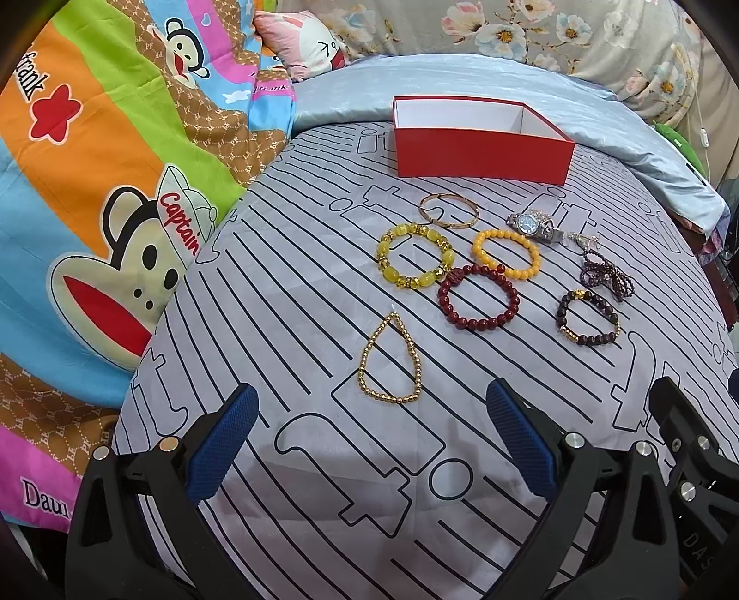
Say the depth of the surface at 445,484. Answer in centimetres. That's 13.3 centimetres.
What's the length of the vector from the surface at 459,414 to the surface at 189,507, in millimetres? About 153 millimetres, straight-line.
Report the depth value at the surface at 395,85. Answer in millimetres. 535 millimetres or so.
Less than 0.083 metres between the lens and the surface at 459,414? No.
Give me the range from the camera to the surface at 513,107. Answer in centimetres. Around 34.8 centimetres.
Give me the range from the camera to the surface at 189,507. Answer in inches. Estimated at 1.6 inches.
